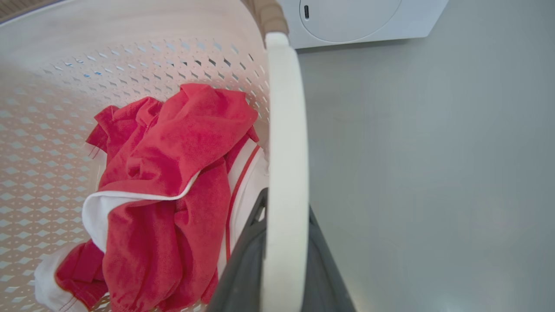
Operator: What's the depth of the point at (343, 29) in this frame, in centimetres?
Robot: 21.5
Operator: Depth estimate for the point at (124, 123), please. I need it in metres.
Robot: 0.221
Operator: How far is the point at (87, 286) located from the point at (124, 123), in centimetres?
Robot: 15.6
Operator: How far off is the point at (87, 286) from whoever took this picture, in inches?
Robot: 6.6
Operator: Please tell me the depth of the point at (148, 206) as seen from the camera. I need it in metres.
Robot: 0.158
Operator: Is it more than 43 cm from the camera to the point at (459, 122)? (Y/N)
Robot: N.
